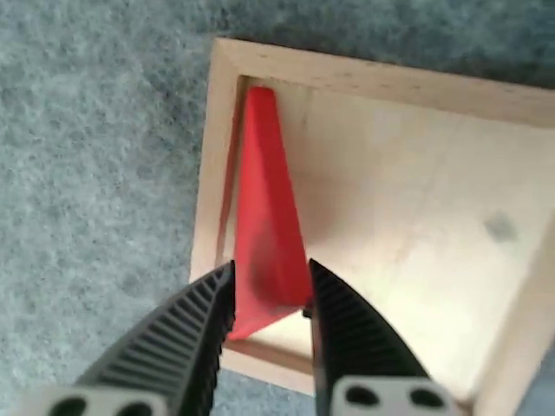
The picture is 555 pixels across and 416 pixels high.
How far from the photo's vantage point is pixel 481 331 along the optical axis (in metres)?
0.15

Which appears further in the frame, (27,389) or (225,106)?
(27,389)

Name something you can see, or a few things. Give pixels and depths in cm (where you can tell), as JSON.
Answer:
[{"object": "red triangle", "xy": [264, 217]}, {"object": "wooden tray", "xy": [390, 87], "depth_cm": 12.1}]

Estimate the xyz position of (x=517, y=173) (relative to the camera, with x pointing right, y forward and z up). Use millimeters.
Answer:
(76, 123, 11)

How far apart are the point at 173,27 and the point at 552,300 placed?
0.16 meters

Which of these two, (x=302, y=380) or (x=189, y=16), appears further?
(x=302, y=380)

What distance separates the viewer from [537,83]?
0.11 meters

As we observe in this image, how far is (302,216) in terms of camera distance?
15.0cm

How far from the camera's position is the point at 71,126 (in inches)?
6.26

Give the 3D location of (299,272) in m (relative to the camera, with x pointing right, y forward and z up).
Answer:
(0.007, 0.111, -0.018)

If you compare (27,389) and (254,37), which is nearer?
(254,37)

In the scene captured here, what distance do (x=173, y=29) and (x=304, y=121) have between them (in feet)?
0.18

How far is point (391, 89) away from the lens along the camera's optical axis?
121 mm

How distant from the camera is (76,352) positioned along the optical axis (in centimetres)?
22.5

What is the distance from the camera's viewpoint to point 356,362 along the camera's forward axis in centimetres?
8.3

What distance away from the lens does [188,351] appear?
0.09 metres

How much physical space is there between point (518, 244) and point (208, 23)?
127mm

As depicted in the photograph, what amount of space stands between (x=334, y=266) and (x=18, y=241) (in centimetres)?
15.7
